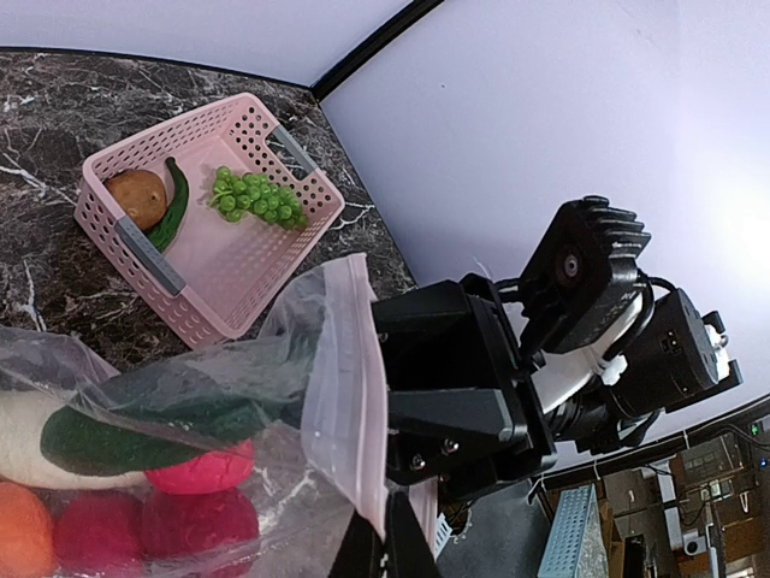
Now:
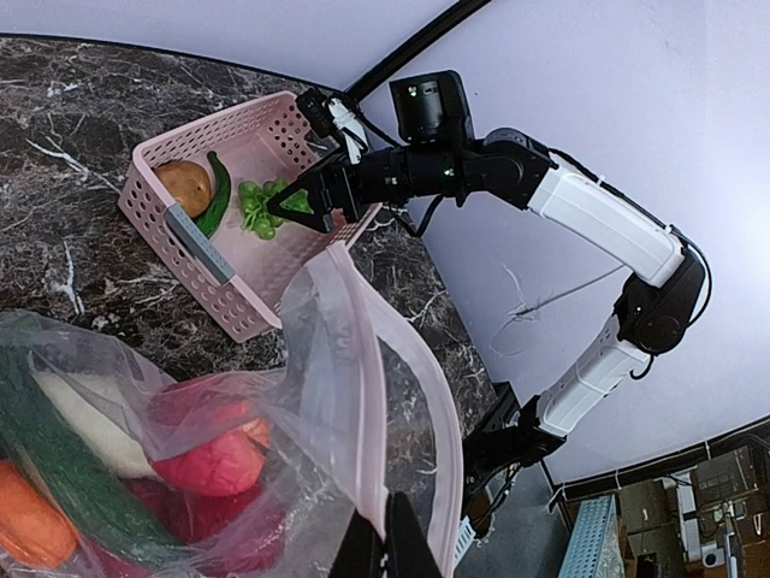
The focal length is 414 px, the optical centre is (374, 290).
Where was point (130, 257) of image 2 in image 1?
[90, 272]
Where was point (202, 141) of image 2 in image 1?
[159, 148]
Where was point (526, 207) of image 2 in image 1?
moved
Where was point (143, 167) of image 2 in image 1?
[93, 180]
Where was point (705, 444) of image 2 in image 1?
[683, 433]
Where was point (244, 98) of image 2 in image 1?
[205, 100]
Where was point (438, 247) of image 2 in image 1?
[407, 242]
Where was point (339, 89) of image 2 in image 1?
[305, 85]
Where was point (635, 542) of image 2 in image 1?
[622, 524]
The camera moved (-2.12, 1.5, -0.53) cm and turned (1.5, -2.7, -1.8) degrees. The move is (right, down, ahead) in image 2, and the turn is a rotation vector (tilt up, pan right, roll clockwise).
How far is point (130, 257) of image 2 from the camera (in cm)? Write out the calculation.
Same point in image 1: (90, 272)
Lens distortion: too large to triangulate
Depth by eye ~ 34.4 cm
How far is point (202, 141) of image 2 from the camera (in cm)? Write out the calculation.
Same point in image 1: (159, 148)
Lens distortion: too large to triangulate
Depth by eye ~ 41.9 cm
